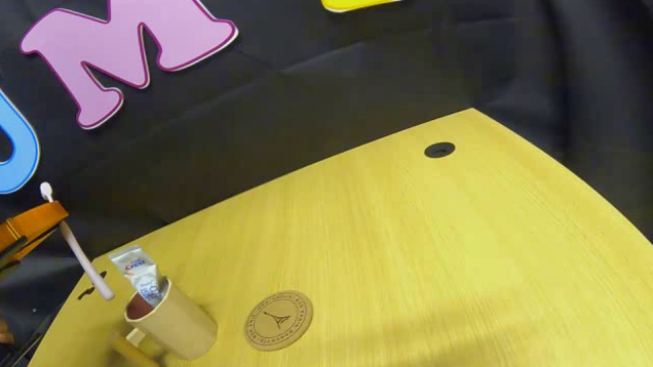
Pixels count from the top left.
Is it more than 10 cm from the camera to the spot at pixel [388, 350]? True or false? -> True
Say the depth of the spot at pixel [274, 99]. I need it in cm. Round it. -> Somewhere near 61 cm.
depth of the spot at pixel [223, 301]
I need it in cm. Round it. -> I'd estimate 41 cm.
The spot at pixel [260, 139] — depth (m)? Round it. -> Estimated at 0.66 m.
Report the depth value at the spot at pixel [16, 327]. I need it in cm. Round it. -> Estimated at 69 cm.
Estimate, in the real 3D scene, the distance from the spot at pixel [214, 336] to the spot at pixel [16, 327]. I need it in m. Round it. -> ~1.09 m
